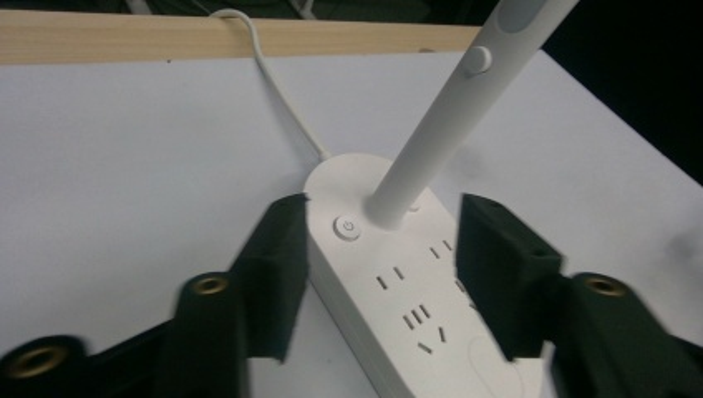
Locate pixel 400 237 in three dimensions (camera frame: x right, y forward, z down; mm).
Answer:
(29, 215, 23)

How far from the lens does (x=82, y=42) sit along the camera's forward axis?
11.44 inches

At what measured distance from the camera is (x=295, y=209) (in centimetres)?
9.2

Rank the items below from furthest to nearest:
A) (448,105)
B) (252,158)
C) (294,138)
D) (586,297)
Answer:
(294,138) → (252,158) → (448,105) → (586,297)

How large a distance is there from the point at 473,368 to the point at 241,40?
1.150 ft

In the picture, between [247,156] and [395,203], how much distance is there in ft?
0.374

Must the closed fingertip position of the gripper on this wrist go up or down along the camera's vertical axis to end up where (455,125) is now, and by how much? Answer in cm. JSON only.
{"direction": "up", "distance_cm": 3.9}

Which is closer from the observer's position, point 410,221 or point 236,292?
point 236,292

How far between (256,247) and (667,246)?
467 mm

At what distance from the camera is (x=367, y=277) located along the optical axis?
19.1cm

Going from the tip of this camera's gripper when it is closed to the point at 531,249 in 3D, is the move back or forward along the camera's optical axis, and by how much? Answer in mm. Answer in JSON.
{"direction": "back", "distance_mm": 39}

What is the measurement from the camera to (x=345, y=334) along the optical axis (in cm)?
19.3

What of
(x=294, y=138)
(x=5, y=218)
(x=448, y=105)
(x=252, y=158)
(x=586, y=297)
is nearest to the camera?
(x=586, y=297)

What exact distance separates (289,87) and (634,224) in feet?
1.250

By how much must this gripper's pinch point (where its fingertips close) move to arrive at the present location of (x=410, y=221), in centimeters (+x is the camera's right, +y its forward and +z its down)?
(2.7, 11.2, 0.6)

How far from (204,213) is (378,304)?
115mm

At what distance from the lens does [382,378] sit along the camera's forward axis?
0.581 feet

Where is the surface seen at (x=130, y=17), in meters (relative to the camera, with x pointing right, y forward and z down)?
(-0.205, 0.330, -0.168)

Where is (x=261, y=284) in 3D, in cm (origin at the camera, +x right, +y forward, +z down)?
(-1.8, 7.2, 1.7)

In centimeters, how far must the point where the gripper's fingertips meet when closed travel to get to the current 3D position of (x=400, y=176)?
7.6

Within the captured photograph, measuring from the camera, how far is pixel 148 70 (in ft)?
0.872

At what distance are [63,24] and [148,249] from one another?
242 mm

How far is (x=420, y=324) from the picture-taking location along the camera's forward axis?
0.186 m

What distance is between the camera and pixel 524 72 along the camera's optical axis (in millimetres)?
518

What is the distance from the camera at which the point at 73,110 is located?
0.737ft

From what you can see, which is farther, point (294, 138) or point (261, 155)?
point (294, 138)

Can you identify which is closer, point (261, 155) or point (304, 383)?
point (304, 383)
